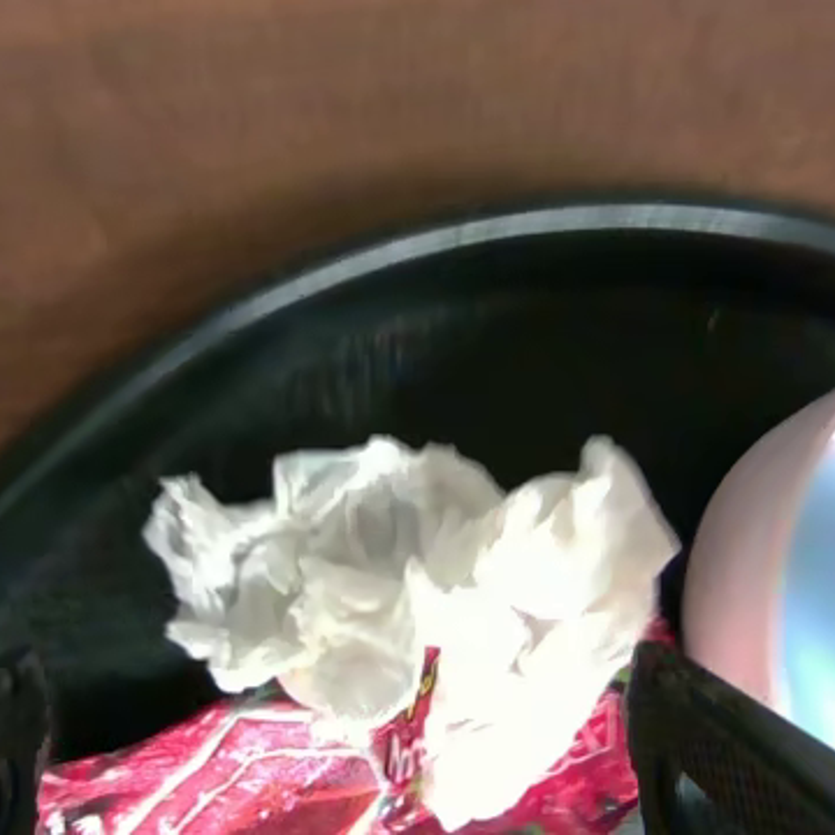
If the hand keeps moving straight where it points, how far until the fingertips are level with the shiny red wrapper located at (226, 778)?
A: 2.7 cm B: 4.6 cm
A
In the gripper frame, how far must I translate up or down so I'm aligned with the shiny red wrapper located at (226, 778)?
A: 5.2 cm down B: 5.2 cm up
A
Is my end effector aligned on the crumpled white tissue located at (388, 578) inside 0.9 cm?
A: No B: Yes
A
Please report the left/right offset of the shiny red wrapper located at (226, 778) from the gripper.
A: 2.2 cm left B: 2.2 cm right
A
